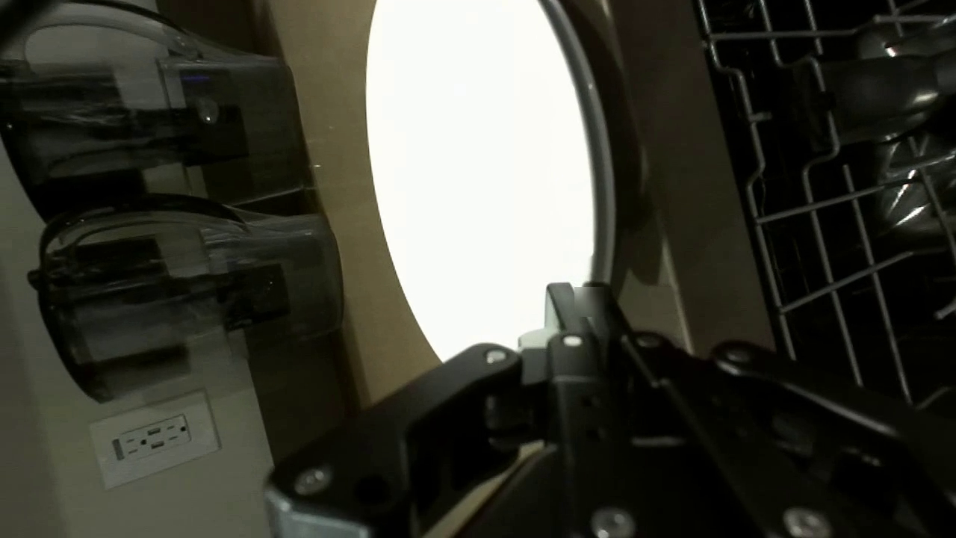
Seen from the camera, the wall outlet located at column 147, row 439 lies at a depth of 0.65 m.
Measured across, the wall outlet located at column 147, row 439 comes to 0.08 m.
